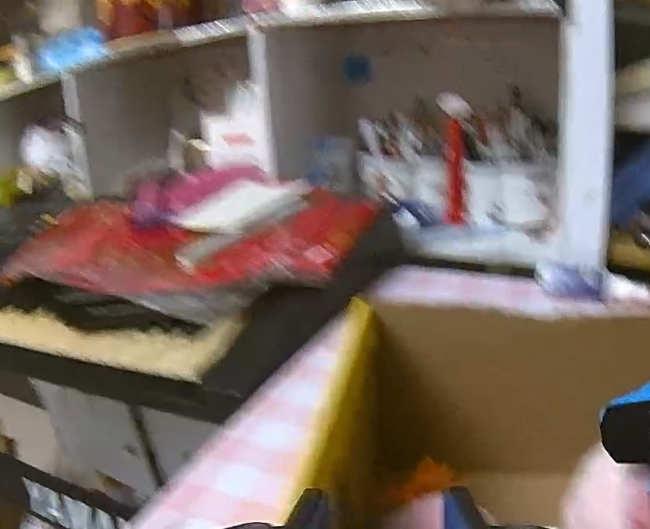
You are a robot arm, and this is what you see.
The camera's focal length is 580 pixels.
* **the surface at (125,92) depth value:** 100.6 cm.
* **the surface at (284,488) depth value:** 34.0 cm.
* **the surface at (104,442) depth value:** 119.6 cm.
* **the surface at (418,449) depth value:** 32.8 cm.
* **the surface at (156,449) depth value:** 114.5 cm.
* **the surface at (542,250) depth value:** 68.7 cm.
